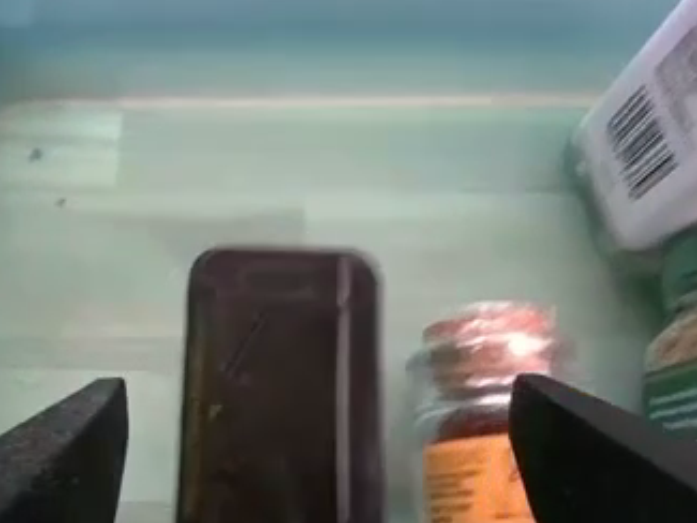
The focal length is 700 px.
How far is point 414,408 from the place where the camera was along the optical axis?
18.6 centimetres

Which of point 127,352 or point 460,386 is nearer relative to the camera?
point 460,386

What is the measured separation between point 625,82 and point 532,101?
0.138ft

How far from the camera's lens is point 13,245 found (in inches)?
7.37

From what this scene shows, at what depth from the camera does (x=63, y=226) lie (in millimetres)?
191

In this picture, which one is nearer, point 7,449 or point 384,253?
point 7,449

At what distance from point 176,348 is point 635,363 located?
0.410 feet

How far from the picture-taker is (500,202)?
21.2cm

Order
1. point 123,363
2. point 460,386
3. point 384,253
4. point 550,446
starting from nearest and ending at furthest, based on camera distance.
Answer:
point 550,446
point 460,386
point 123,363
point 384,253

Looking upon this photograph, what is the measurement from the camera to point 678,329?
18.1 centimetres

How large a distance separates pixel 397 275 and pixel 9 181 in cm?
11.6

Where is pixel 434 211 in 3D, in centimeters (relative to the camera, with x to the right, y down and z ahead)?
(2.4, -1.5, 20.8)

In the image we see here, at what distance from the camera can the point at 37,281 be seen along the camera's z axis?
0.185 m

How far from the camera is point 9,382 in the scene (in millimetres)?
175

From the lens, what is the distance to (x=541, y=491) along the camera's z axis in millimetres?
100

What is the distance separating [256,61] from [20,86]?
7.1 cm

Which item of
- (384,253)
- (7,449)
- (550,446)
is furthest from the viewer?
(384,253)

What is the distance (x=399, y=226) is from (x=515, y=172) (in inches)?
1.56

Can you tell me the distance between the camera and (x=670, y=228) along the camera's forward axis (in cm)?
18.6

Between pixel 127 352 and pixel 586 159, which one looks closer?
pixel 127 352

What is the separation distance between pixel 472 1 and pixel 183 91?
87 mm

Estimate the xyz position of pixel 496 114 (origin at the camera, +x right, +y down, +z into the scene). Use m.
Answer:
(0.044, -0.045, 0.222)

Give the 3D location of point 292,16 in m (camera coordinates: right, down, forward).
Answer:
(-0.016, -0.067, 0.191)
